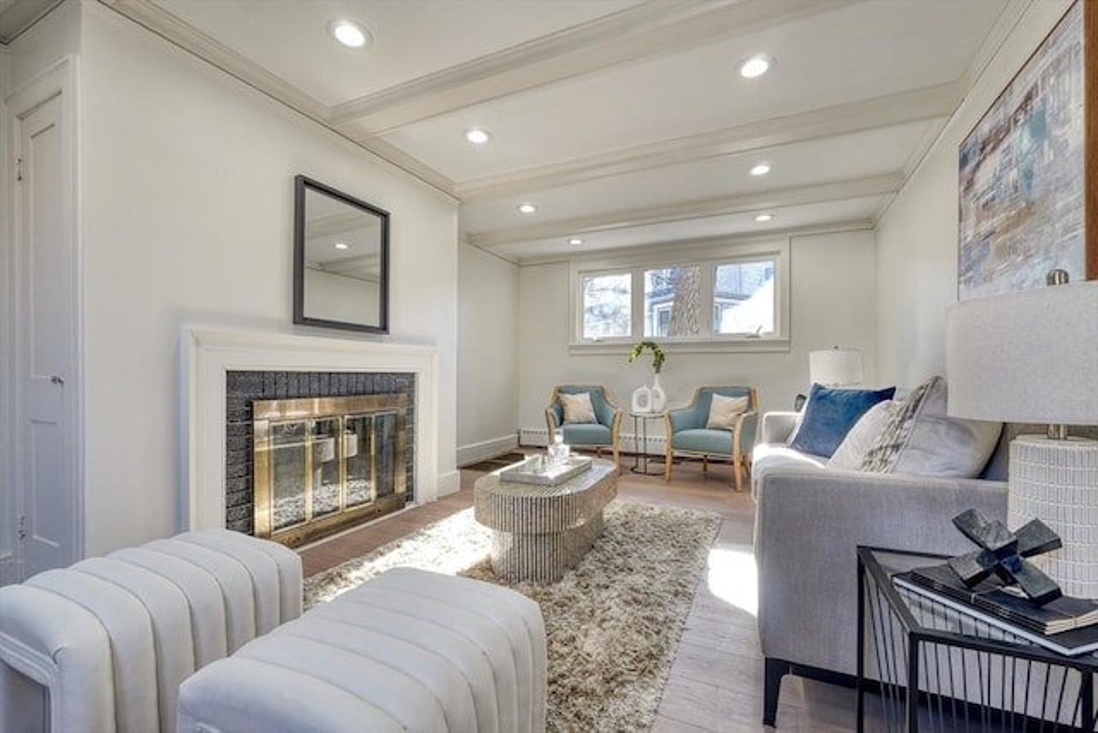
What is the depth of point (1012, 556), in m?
0.86
